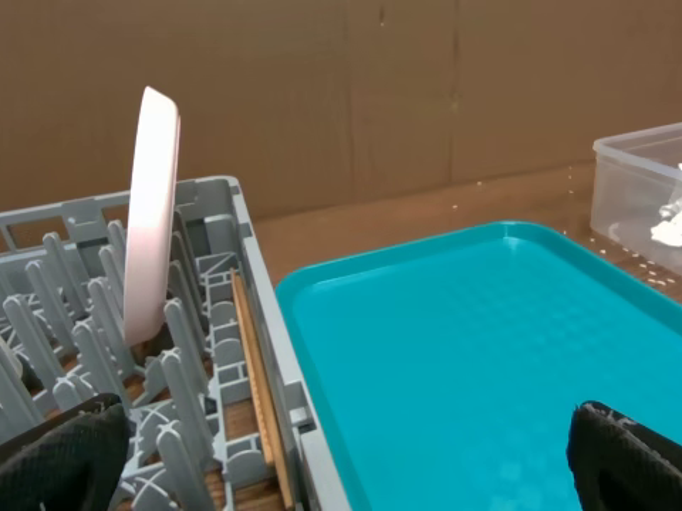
Q: Compare the depth of the spot at pixel [527, 415] and the spot at pixel [483, 138]; which is closer to the camera?
A: The spot at pixel [527, 415]
Q: From where this photo was taken, how far away is the spot at pixel [169, 84]? (Unit: meters)
A: Around 0.515m
Q: Range to the spot at pixel [13, 385]? (Unit: meters)
A: Around 0.277m
Q: Tell me the distance from the viewpoint to the spot at pixel [449, 259]. (Unit: meters)
A: Around 0.483m
Q: what depth is the spot at pixel [418, 347] at
(Unit: meters)
A: Around 0.371m
